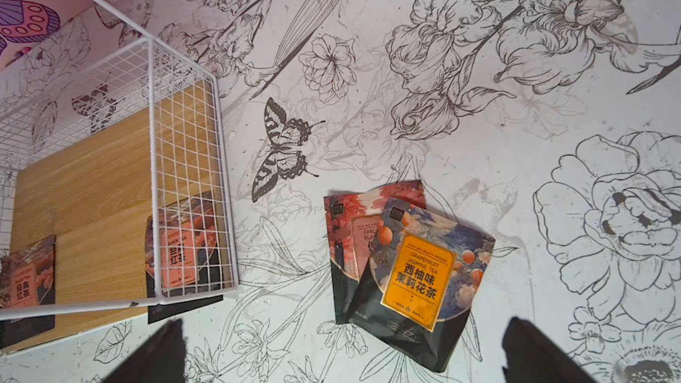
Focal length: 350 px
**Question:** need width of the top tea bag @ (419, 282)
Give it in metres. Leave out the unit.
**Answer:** 0.07

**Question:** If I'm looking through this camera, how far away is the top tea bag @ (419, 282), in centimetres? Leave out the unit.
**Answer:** 24

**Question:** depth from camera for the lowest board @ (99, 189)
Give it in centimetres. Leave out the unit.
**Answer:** 37

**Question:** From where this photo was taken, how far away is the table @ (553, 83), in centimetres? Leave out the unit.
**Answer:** 25

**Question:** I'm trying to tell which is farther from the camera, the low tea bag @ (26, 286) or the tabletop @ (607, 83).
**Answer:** low tea bag

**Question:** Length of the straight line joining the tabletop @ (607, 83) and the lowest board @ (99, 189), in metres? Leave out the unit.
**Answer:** 0.47

